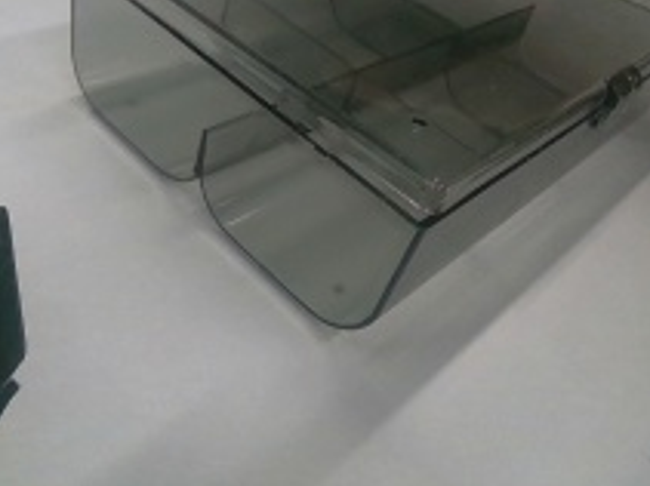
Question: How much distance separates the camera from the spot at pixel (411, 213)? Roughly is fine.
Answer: approx. 0.13 meters

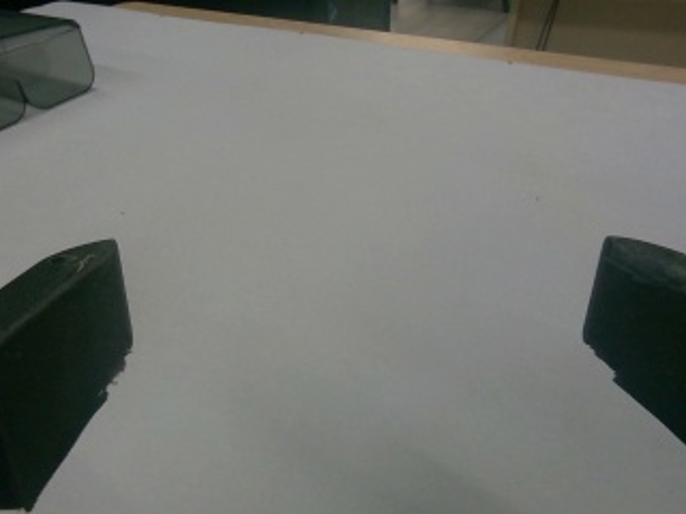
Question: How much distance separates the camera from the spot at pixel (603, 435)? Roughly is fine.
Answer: approx. 0.14 meters

